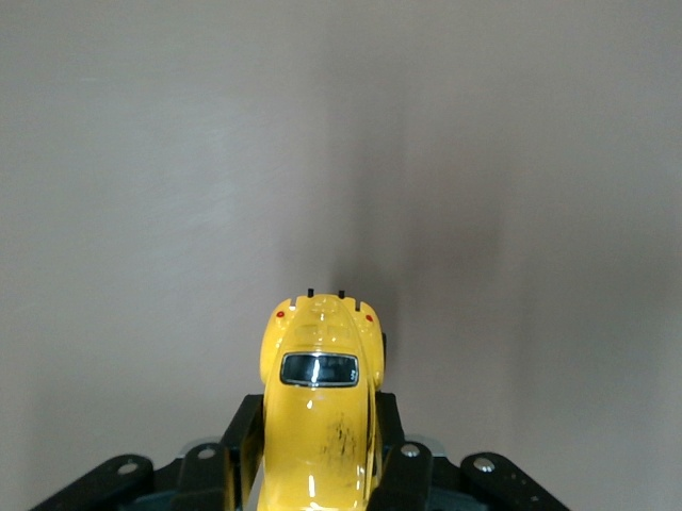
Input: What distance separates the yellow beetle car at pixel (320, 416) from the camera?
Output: 13.3 centimetres.
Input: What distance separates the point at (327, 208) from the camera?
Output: 27.9 centimetres.
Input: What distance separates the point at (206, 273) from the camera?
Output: 27.7 centimetres.
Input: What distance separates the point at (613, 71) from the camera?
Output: 28.6 centimetres.
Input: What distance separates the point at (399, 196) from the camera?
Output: 28.3 centimetres.
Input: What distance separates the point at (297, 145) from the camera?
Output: 27.2 centimetres.
